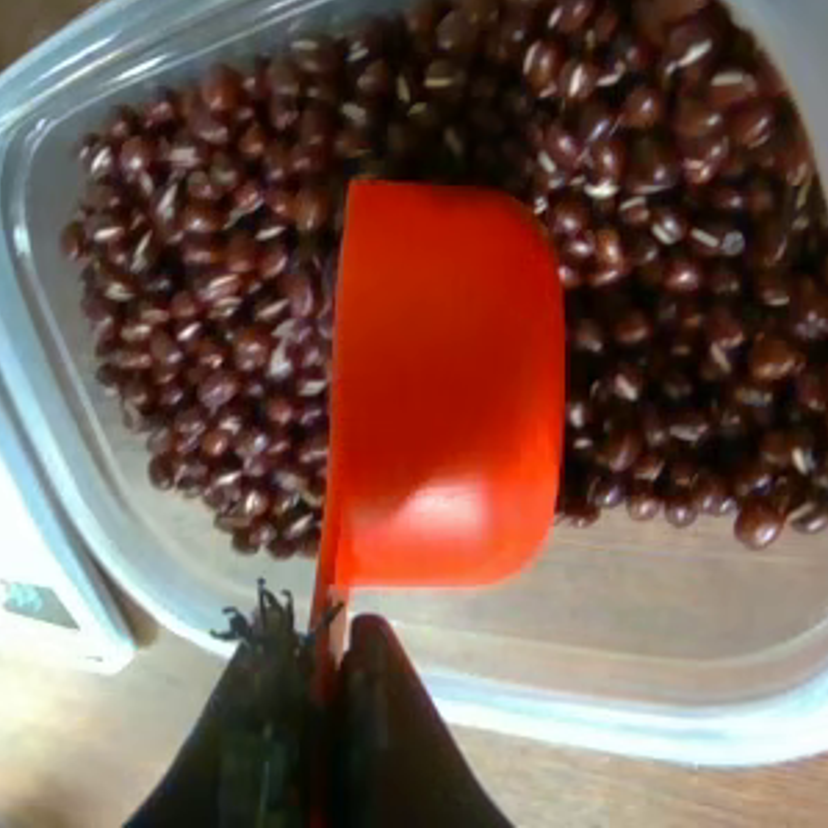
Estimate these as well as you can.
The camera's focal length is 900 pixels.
> How wide does the scoop measure?
A. 8.6 cm
B. 5.1 cm
C. 3.0 cm
C.
> What distance separates the scoop from the camera?
A. 11.5 cm
B. 51.1 cm
C. 107.8 cm
D. 24.2 cm
A.
> Give the true size of the scoop along its longest axis.
A. 5.4 cm
B. 22.8 cm
C. 11.0 cm
A.
